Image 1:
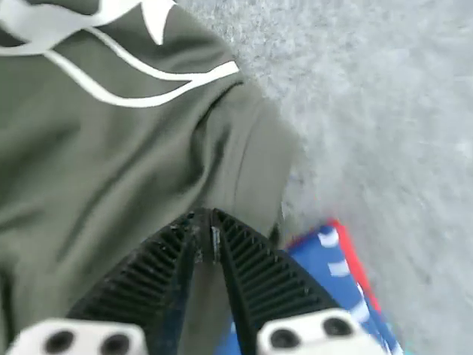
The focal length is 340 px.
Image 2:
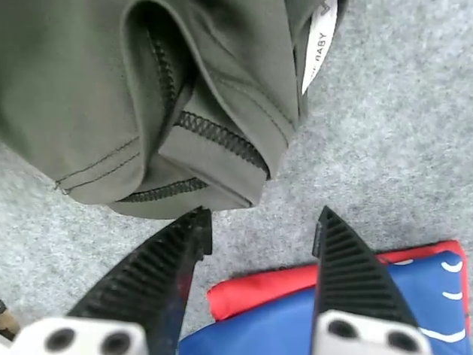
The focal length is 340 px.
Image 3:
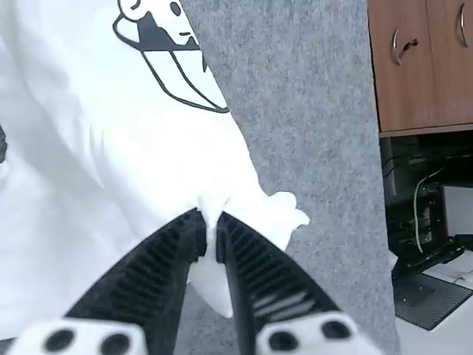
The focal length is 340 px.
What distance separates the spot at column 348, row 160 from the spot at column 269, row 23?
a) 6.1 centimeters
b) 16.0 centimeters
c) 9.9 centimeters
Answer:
b
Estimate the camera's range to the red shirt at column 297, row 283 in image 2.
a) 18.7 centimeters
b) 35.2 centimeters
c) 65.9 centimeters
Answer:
a
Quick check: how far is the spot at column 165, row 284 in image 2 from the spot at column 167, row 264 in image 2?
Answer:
0.9 centimeters
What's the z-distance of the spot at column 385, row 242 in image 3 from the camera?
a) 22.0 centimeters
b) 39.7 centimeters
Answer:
b
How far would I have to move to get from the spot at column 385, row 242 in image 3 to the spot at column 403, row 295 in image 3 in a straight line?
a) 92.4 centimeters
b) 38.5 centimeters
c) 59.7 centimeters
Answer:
a
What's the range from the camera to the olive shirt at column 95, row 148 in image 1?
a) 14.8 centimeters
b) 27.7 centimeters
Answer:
a
